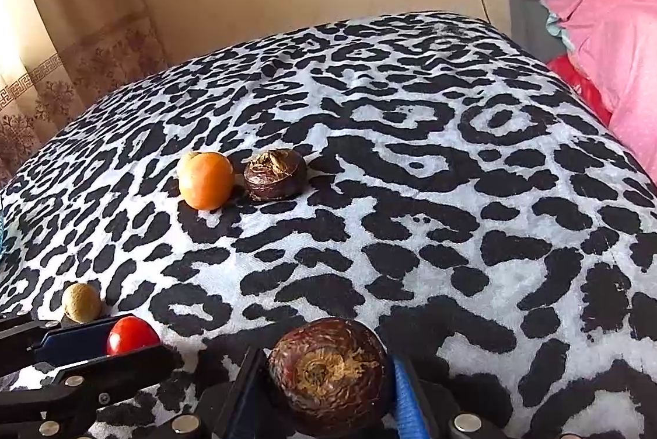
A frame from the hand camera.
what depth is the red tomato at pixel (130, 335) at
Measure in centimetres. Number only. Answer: 14.5
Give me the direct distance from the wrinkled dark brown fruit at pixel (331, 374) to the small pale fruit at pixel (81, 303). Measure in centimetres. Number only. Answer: 17.6
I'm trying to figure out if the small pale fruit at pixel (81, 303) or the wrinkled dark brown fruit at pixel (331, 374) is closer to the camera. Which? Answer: wrinkled dark brown fruit
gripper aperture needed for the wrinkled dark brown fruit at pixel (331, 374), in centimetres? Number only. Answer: 3.8
